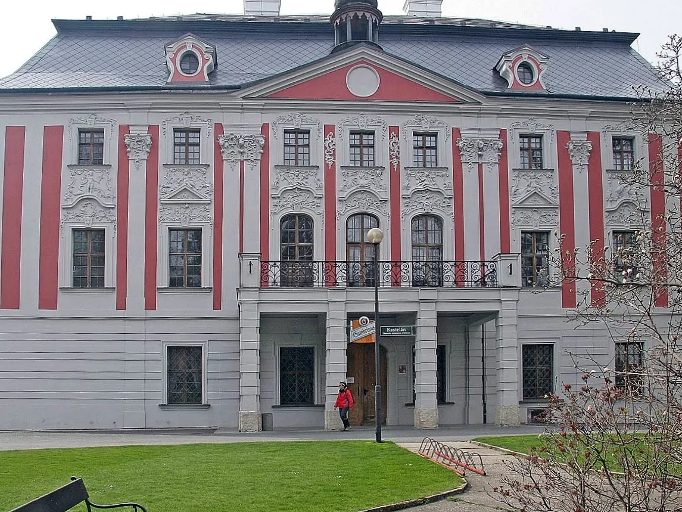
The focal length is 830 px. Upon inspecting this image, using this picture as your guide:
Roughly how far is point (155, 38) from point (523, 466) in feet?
82.9

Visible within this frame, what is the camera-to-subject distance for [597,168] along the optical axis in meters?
28.6

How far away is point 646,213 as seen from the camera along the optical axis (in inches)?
1087

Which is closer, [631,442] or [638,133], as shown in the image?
[631,442]

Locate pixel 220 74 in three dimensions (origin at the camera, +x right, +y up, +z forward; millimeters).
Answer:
(-4138, 6226, 28505)

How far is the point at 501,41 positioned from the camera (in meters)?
31.7

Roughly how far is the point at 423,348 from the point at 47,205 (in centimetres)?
1279

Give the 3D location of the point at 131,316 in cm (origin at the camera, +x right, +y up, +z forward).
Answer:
(-660, -192, 2605)

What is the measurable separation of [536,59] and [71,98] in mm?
15783

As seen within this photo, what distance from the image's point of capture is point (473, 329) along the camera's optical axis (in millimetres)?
26933

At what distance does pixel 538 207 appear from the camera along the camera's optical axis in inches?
1107

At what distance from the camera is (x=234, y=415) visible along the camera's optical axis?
25.8m

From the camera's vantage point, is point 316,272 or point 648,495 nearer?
point 648,495

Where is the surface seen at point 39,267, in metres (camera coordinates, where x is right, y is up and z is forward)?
(-9.59, -0.38, 26.12)

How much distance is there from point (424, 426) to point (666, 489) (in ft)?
57.3

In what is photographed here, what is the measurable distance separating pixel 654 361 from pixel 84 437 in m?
18.0

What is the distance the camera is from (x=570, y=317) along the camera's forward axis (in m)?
10.3

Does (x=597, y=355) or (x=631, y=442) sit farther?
(x=597, y=355)

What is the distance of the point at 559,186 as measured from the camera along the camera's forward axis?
28317mm

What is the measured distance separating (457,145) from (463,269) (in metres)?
4.57

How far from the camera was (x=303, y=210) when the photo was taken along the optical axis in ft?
88.8
